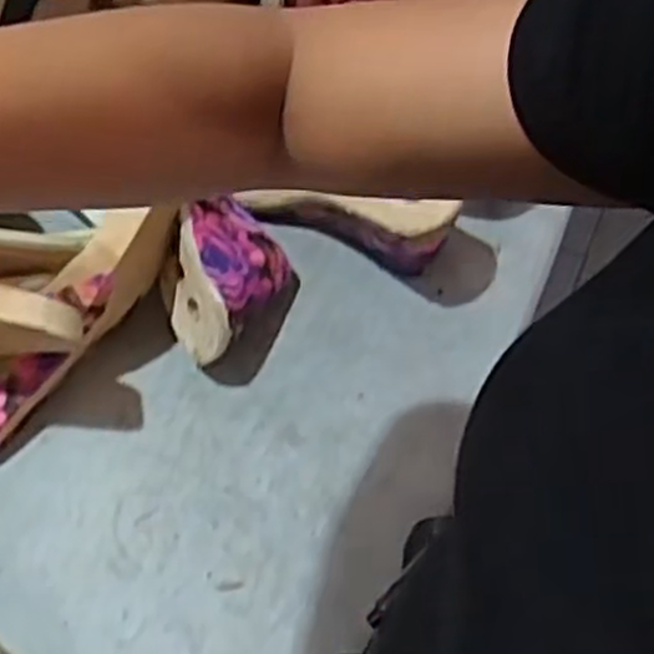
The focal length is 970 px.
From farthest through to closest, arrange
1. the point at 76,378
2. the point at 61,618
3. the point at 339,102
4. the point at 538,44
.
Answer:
the point at 76,378 → the point at 61,618 → the point at 339,102 → the point at 538,44

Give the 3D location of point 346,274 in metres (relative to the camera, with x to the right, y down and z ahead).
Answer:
(0.014, -0.038, 0.708)

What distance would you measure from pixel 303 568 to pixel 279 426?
9.7 cm

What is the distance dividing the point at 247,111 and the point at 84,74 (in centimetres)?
5.9

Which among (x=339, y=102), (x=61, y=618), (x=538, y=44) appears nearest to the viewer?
(x=538, y=44)

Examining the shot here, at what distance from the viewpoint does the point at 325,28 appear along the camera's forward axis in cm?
34.7

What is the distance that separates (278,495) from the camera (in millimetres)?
642

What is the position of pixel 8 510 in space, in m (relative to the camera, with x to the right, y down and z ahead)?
(-0.209, 0.119, 0.648)

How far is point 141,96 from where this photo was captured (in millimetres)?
308

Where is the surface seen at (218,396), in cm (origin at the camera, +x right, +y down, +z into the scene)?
(-7.4, 4.7, 67.2)

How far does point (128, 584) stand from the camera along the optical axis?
62.1 centimetres

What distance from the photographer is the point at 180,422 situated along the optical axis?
66.2 cm

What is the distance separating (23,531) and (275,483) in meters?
0.17

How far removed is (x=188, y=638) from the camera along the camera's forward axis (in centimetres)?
60.0

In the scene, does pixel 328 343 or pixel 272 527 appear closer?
pixel 272 527

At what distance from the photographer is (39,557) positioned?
633mm

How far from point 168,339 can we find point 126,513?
122mm

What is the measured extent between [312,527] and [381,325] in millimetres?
154

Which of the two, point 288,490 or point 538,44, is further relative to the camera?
point 288,490

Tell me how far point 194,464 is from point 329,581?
117mm

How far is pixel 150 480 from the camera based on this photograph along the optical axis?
2.132 ft

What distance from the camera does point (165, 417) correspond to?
2.180ft

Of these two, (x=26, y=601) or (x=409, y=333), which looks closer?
(x=26, y=601)
